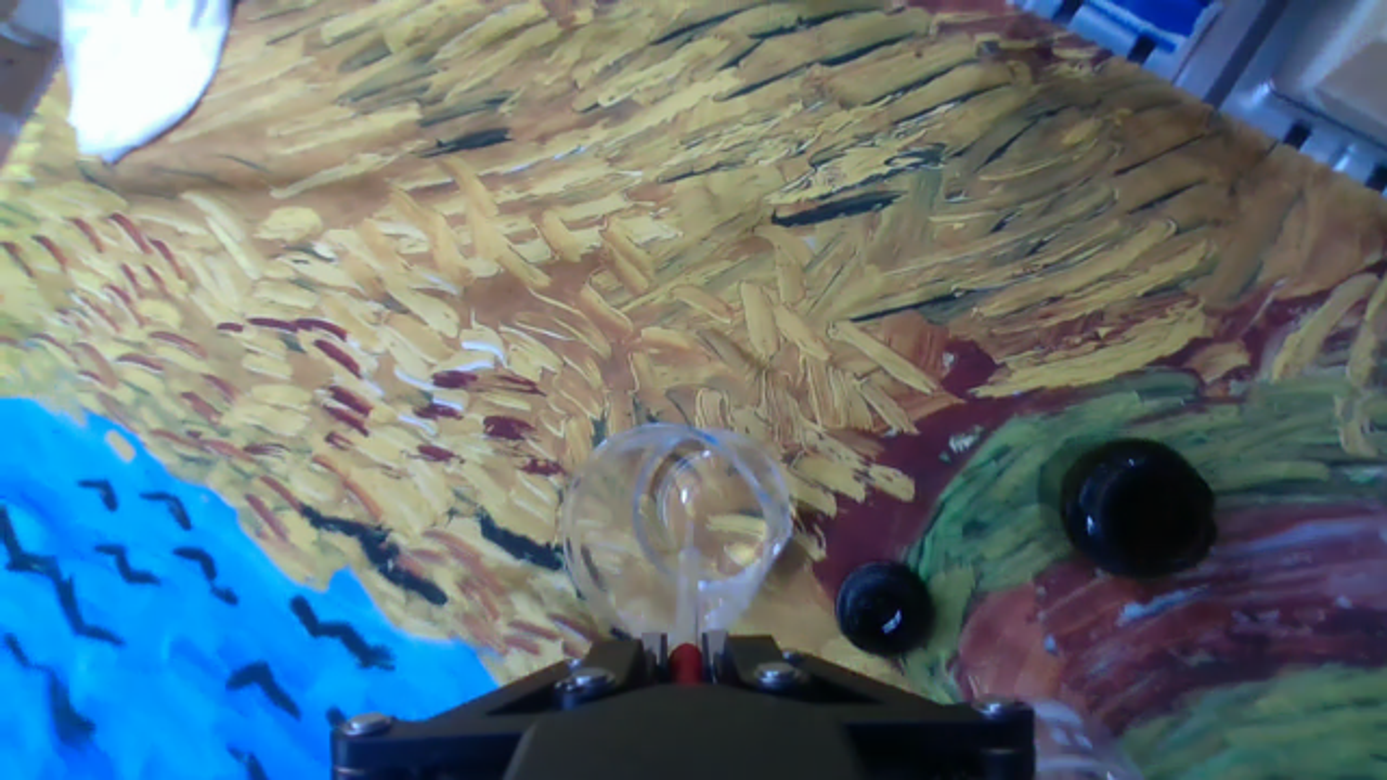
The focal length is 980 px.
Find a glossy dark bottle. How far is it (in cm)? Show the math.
Pixel: (1134, 490)
Edge pixels: (1132, 441), (1142, 578)
Size in the image = √((1142 - 1132)² + (578 - 441)²) = 137 px
Real size ≈ 5.1 cm
Distance from the camera = focal length × real size / size in the image = 980 × 5.1 / 137 = 36.5 cm
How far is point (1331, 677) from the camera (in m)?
0.434
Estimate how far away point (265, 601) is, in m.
0.535
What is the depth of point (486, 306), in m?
0.517
